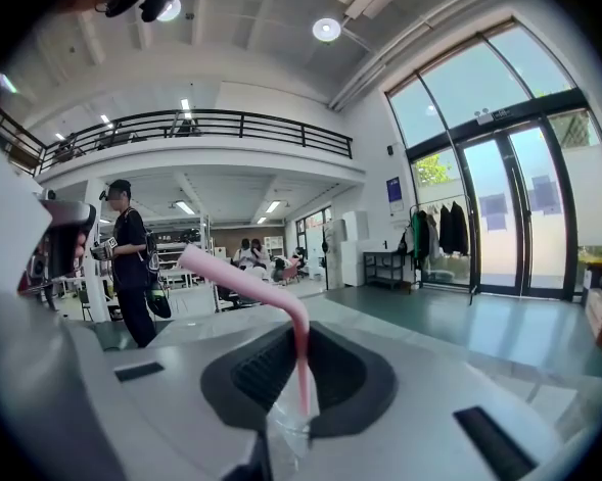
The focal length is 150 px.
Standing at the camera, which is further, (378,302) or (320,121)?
(320,121)

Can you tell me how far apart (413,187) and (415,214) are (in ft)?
2.559

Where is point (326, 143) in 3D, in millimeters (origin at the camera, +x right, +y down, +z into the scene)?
(615, -2383, 3411)

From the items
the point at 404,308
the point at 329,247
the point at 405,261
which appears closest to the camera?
the point at 404,308

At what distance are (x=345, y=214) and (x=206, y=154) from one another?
327.8 centimetres

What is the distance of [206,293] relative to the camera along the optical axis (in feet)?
8.806

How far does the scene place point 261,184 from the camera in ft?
12.428

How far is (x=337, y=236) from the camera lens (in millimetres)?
3998

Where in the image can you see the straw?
[301,355]

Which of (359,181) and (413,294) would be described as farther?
(359,181)

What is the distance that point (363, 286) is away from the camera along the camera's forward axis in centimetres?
329.4

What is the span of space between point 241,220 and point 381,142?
5.699 metres

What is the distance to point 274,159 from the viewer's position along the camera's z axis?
8.675ft

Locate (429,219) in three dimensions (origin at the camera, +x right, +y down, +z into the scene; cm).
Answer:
(213.2, -36.9, 210.7)

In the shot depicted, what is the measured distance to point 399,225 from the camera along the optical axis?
2790mm

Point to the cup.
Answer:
(284, 433)

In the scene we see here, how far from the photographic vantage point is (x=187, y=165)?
2085mm

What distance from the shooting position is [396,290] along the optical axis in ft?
8.703

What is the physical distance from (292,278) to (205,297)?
12.243 feet
